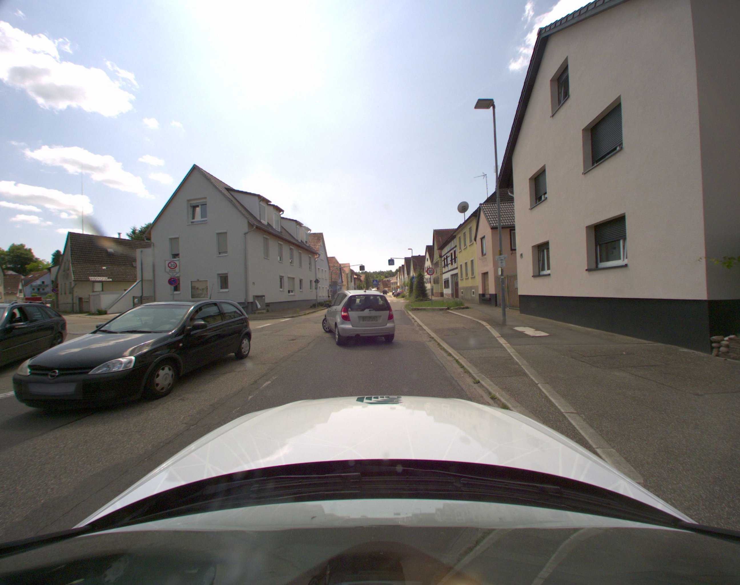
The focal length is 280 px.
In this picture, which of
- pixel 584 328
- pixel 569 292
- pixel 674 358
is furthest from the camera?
pixel 569 292

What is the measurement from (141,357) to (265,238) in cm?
2018

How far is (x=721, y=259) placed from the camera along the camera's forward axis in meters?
4.95

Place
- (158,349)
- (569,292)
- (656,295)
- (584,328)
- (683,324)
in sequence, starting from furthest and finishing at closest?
(569,292) → (584,328) → (656,295) → (683,324) → (158,349)

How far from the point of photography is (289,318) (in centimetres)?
1747

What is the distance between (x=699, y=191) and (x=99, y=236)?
170 ft

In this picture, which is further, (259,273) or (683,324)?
(259,273)

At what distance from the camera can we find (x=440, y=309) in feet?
63.0

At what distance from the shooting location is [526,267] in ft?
40.0

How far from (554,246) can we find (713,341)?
5595 millimetres

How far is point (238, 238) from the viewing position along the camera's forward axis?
20.2m

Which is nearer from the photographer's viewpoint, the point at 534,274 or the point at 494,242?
the point at 534,274

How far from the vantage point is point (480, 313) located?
1454 cm

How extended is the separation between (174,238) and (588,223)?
84.3 ft

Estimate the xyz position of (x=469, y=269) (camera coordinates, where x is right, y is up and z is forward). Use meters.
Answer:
(8.64, 1.90, 25.29)

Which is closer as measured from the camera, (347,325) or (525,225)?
(347,325)

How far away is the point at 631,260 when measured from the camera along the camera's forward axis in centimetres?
654

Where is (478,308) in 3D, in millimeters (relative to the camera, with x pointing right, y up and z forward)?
(6413, -1113, 17238)

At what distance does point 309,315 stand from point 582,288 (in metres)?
15.6

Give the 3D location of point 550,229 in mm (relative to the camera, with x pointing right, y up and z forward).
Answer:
(6392, 2190, 10077)

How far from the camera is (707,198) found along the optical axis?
4.99m

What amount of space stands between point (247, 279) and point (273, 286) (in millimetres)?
3632

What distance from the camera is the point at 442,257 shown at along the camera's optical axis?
143 ft
